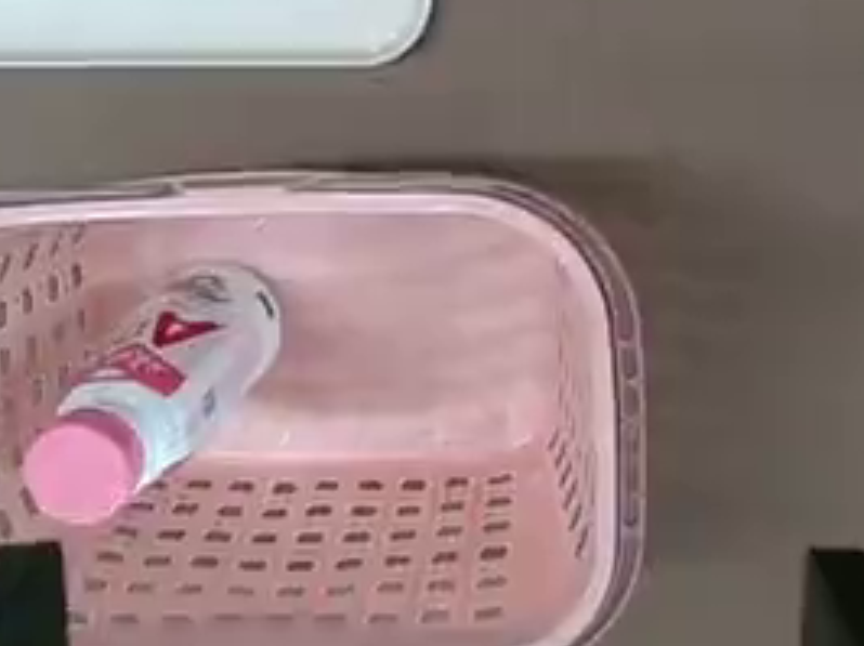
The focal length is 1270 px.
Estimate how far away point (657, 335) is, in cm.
64.6
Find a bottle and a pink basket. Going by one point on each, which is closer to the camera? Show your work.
Bottle: pixel (196, 342), depth ≈ 54.0 cm
Pink basket: pixel (414, 504), depth ≈ 61.6 cm
Compare the depths: 54.0 < 61.6
Closer: bottle
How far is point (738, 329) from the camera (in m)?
0.644
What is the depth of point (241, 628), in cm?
52.4
